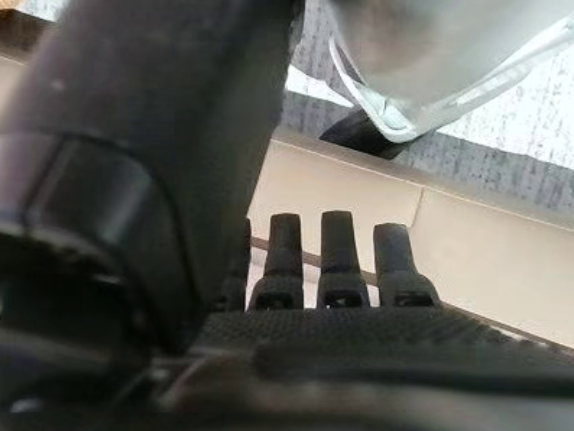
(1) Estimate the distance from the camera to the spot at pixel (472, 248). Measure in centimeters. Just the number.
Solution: 31.8
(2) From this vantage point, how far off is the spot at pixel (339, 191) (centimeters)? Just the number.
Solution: 32.8
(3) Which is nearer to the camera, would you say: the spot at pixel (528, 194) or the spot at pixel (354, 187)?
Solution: spot at pixel (354, 187)
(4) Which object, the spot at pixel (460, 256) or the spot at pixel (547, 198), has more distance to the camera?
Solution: spot at pixel (547, 198)
